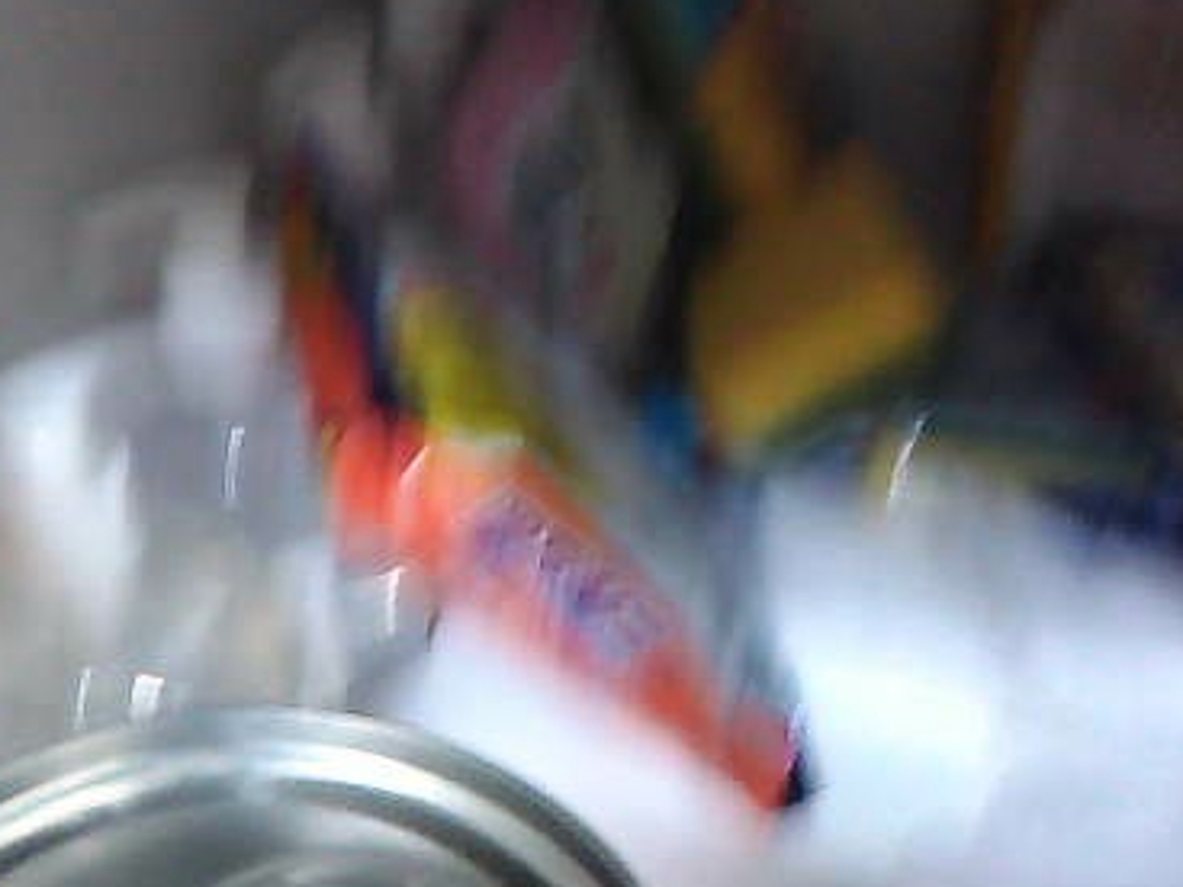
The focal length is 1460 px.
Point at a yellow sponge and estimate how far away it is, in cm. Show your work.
Pixel: (818, 294)
Opposite edges: (689, 366), (913, 234)
Size in pixels = sqrt((913 - 689)**2 + (366 - 234)**2) = 260 px
Real size ~ 7.2 cm
Distance from the camera = focal length * real size / size in pixels = 1460 * 7.2 / 260 = 40.4 cm
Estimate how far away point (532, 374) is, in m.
0.33
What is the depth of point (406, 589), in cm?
37.4
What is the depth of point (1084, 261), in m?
0.46
